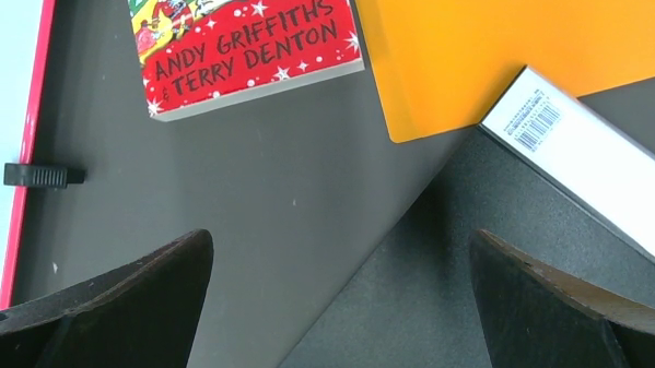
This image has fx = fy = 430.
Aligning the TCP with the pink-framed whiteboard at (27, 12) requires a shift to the left.
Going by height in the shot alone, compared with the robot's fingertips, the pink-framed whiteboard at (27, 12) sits higher.
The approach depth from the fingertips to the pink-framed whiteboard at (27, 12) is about 0.155m.
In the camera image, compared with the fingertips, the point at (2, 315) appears lower.
